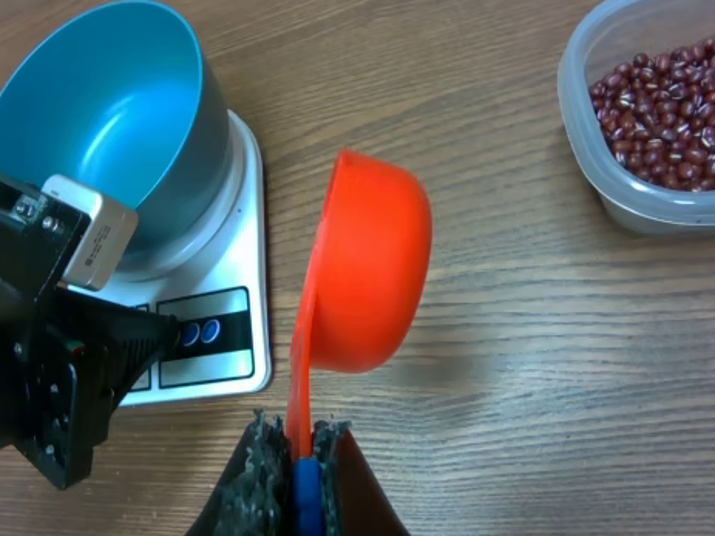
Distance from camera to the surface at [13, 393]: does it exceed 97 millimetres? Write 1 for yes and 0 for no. 1
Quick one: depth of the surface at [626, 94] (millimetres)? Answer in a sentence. Along the camera's viewing axis, the surface at [626, 94] is 261 millimetres out.
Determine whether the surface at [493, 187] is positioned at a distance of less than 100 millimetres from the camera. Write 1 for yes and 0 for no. 0
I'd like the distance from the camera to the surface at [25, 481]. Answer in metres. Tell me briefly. The surface at [25, 481] sits 0.327 metres from the camera.
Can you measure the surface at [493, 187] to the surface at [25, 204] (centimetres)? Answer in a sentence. A string stretched from the surface at [493, 187] to the surface at [25, 204] would measure 24.6 centimetres.
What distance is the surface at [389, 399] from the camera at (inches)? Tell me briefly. The depth of the surface at [389, 399] is 11.1 inches.
